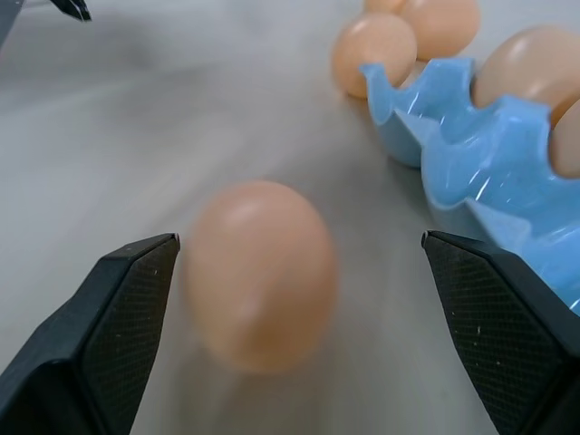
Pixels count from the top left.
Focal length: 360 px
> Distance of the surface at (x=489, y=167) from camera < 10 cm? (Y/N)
N
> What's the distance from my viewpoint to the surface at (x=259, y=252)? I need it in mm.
Maybe 90 mm.
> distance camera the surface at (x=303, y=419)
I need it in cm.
It's about 8.6 cm away.
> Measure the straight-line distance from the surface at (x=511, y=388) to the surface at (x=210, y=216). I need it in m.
That's roughly 0.080 m.
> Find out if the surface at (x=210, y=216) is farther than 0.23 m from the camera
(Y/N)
N
